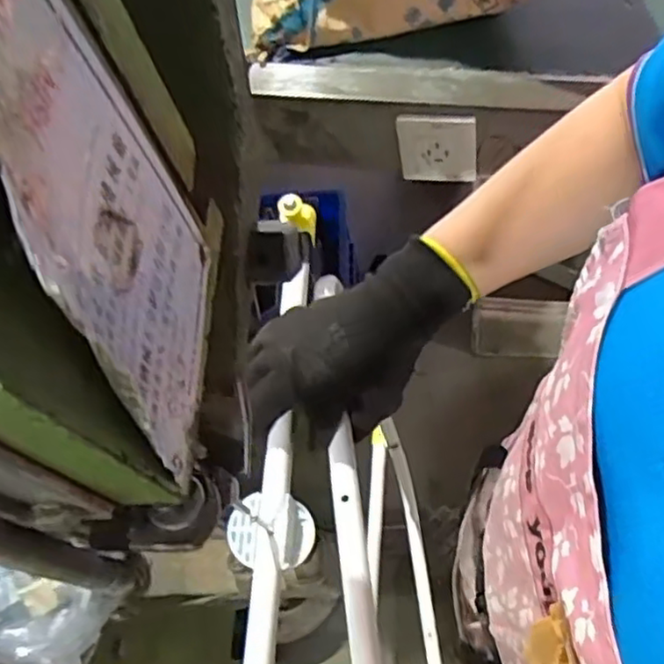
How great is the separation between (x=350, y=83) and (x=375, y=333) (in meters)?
0.475

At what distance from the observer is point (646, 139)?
0.352m

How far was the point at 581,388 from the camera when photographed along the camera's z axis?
0.736 feet

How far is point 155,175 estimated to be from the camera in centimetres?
17.7

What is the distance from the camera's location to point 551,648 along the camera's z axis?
23.4 cm

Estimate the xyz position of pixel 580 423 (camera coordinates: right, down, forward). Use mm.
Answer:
(89, 33, 222)

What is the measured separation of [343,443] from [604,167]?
0.761 feet

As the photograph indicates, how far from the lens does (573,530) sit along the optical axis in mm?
239

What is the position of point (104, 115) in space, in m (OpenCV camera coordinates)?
(-0.044, -0.041, 0.156)

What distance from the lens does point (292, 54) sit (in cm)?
83.5

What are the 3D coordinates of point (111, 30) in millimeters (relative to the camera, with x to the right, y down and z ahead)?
(-42, -59, 161)

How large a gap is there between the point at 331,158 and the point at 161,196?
2.262 ft

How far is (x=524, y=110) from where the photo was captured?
743 mm

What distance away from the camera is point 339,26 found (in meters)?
0.826

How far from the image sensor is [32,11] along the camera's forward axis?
0.444ft

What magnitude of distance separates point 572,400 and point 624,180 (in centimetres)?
22.2
